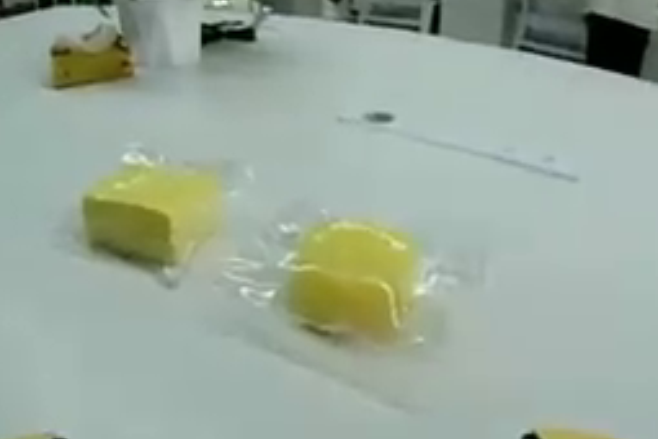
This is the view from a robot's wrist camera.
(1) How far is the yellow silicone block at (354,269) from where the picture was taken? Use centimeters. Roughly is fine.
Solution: 31
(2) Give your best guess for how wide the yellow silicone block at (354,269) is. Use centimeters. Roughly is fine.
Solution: 7
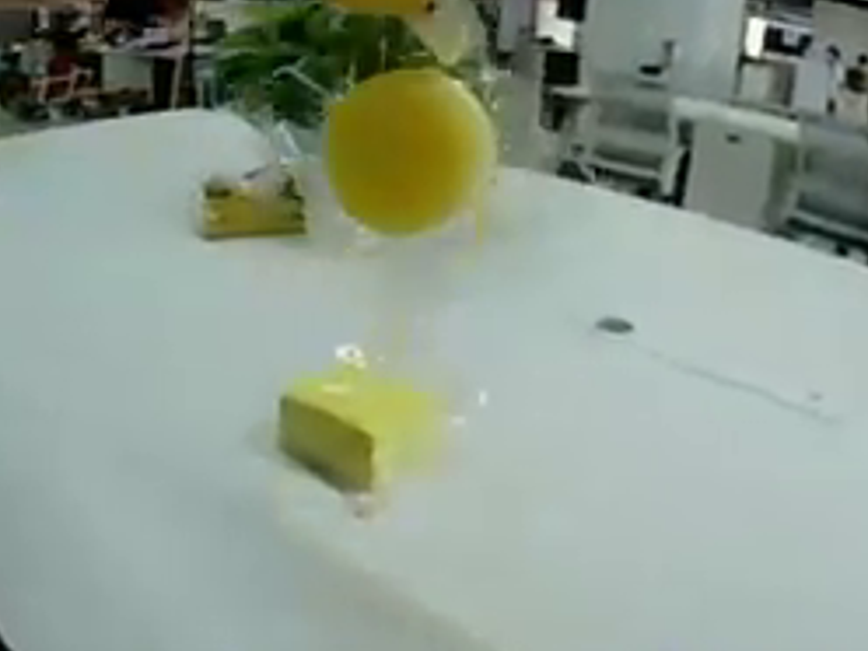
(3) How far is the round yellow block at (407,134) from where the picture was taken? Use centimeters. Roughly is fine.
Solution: 31
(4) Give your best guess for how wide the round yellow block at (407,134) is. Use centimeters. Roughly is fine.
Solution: 8
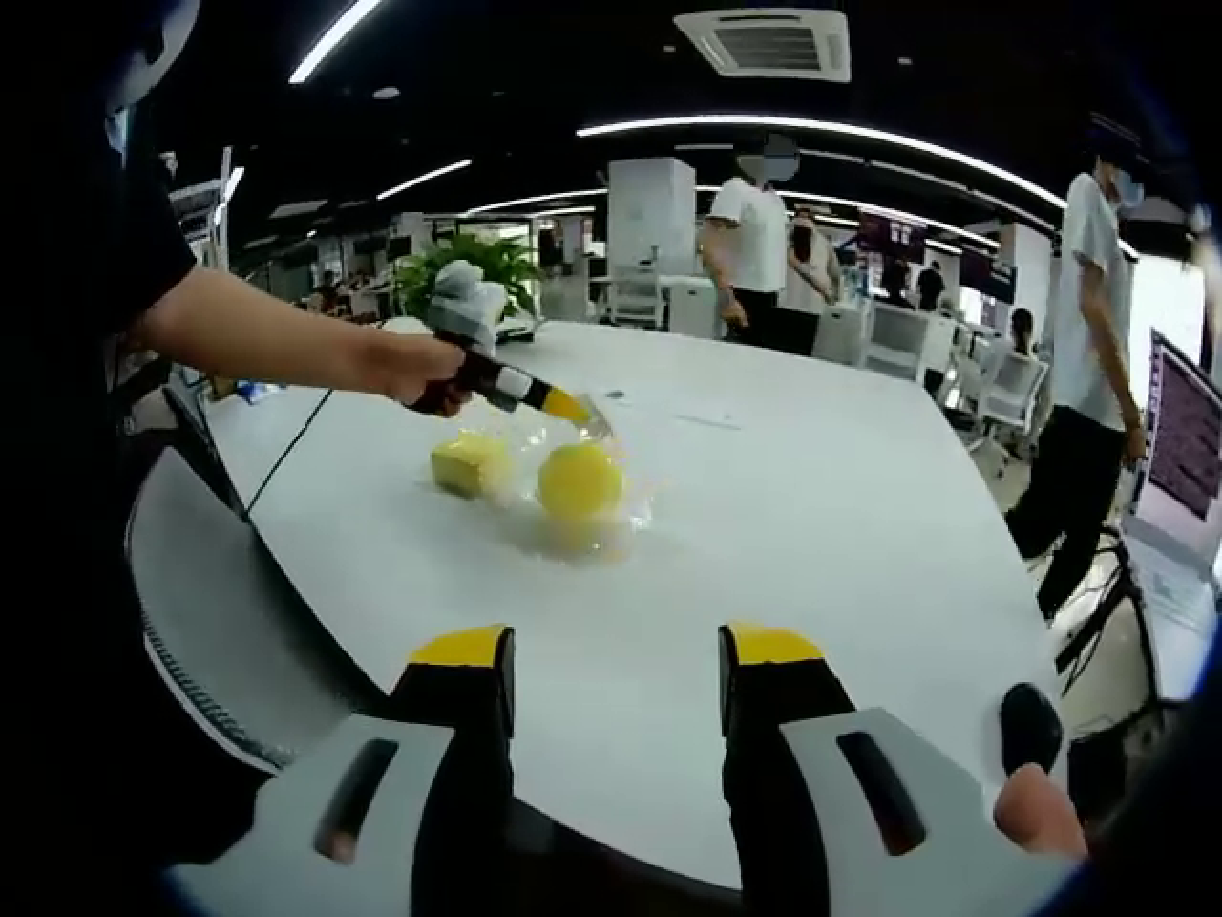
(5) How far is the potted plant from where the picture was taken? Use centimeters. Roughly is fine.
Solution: 86
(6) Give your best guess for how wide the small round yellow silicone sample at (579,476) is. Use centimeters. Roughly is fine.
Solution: 8
